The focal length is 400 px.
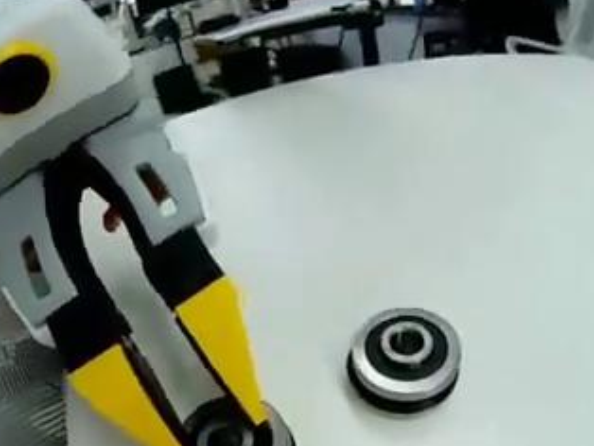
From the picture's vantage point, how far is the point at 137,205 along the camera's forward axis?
131 mm

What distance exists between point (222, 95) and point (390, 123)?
126.76 inches

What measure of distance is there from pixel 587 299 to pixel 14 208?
0.259m

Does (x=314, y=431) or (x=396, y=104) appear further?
(x=396, y=104)

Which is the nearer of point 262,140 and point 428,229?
point 428,229

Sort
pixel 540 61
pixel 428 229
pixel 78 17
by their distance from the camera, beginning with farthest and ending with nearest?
pixel 540 61 > pixel 428 229 > pixel 78 17

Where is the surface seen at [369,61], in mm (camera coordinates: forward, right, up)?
(759, 147, 334)

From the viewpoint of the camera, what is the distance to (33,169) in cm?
12.8

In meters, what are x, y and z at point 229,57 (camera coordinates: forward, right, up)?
(3.125, -0.533, 1.409)

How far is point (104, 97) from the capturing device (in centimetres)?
12.4

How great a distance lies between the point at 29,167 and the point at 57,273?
0.142 ft

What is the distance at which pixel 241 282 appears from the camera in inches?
8.32

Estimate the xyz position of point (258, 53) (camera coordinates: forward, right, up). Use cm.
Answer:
(303.2, -29.2, 138.8)

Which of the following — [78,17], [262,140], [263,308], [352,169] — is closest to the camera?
[78,17]

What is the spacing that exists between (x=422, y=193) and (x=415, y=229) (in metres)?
0.044

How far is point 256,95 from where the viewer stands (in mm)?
562

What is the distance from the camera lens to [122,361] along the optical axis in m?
0.108

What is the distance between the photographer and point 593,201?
23.3cm

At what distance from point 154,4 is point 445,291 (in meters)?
3.530

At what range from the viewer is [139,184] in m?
0.135

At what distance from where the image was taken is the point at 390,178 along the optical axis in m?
0.283

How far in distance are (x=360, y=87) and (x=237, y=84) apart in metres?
2.915

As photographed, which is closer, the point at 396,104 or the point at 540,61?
the point at 396,104
